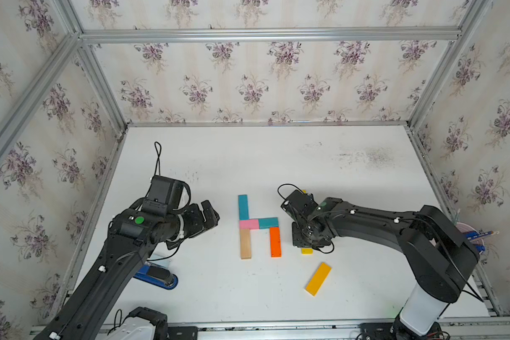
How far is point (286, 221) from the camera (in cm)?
95.0
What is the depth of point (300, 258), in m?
0.888
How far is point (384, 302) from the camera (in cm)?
82.2
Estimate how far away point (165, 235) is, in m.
0.573
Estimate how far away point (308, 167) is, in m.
1.098
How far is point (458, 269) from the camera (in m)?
0.476
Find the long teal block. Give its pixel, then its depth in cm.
(244, 214), 96.9 cm
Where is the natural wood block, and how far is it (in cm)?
(245, 238), 91.6 cm
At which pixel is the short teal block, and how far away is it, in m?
(265, 223), 0.942 m
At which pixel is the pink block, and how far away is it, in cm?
(250, 224), 94.2 cm
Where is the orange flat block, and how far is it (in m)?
(275, 251), 0.891 m
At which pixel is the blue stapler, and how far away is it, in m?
(160, 277), 0.804 m
